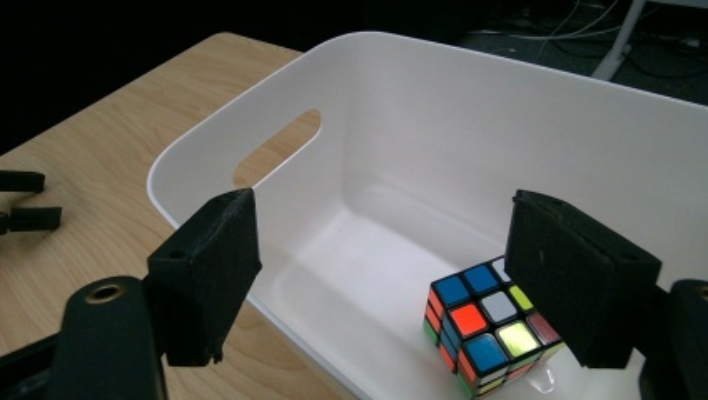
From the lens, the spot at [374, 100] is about 0.280 metres away.
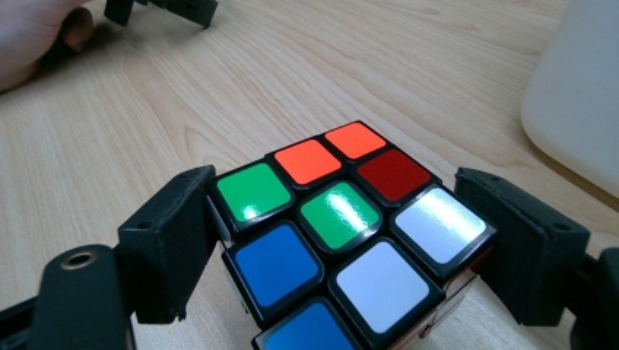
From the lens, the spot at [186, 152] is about 0.194 metres away.
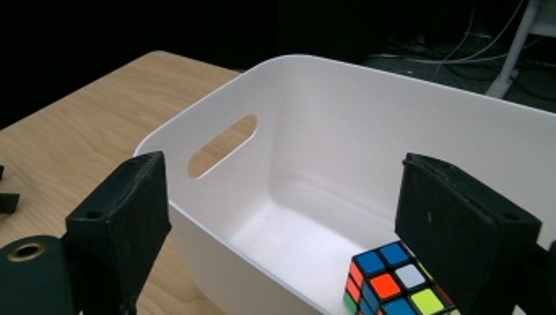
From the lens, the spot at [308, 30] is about 1.552 metres away.
